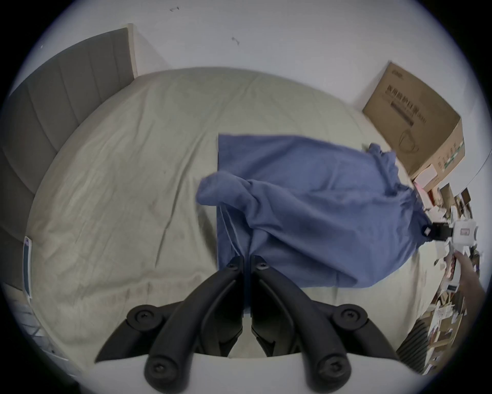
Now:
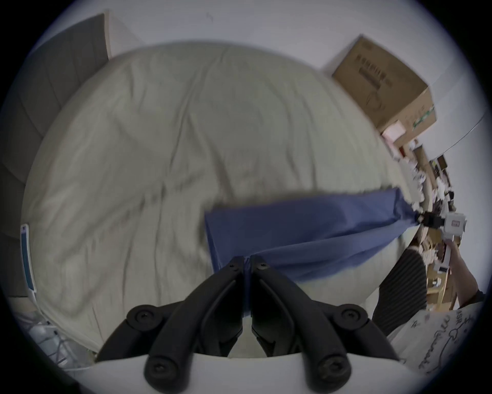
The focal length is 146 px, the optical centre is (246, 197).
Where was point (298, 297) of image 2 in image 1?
on the gripper
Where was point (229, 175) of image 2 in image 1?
hidden
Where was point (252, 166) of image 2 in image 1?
hidden
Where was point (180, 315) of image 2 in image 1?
on the gripper
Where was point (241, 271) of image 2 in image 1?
on the gripper
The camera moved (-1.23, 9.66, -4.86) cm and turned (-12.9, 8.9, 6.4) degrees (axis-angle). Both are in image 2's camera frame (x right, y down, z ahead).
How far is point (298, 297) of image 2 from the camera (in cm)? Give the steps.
In image 1: it moves with the camera, so can't triangulate
Estimated depth ~ 5.6 cm
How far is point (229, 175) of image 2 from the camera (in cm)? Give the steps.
In image 1: hidden, so can't triangulate
Estimated depth ~ 20.5 cm
